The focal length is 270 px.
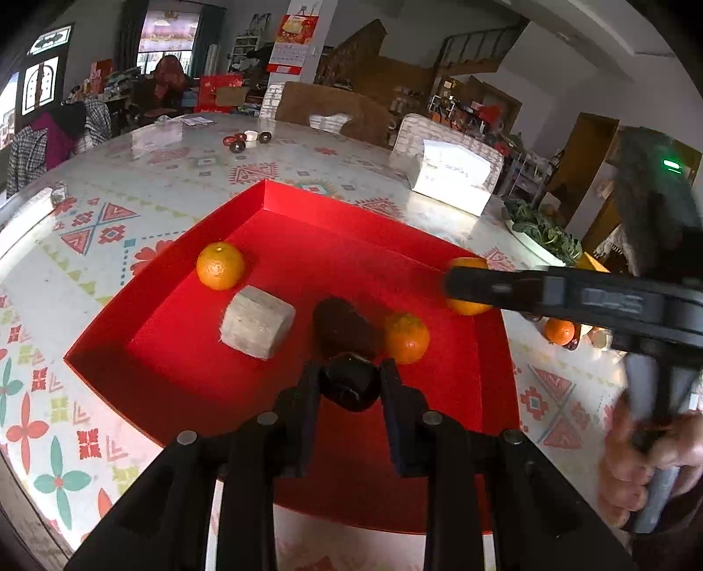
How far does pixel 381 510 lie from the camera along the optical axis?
0.101 m

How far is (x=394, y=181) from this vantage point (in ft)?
1.462

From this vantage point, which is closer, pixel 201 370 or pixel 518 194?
pixel 201 370

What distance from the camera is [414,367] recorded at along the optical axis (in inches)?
6.69

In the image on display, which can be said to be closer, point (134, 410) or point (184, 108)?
point (134, 410)

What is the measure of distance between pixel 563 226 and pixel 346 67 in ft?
11.903

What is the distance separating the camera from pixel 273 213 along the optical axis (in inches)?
10.10

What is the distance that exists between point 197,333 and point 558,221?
151.56 inches

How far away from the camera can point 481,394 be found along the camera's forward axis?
16.4 centimetres

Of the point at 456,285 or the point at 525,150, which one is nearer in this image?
the point at 456,285

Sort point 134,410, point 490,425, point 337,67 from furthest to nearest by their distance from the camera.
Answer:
point 337,67 → point 490,425 → point 134,410

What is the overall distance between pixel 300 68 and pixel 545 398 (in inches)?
108.31

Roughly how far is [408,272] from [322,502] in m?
0.199

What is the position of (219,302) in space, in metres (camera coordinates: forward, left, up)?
(0.164, 0.086, -0.005)

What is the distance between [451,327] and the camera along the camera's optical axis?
0.208 meters

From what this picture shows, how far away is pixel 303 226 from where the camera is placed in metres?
0.253

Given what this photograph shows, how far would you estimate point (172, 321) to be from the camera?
14.3 cm

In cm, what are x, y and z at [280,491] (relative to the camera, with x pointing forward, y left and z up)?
(9.8, 3.2, -9.0)

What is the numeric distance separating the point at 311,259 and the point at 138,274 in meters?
0.136

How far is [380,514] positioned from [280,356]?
103 mm

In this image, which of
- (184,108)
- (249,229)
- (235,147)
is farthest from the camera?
(184,108)

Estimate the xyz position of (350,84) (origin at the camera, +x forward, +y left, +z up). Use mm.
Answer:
(2949, 1, 2961)

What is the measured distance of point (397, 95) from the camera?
2.856 metres
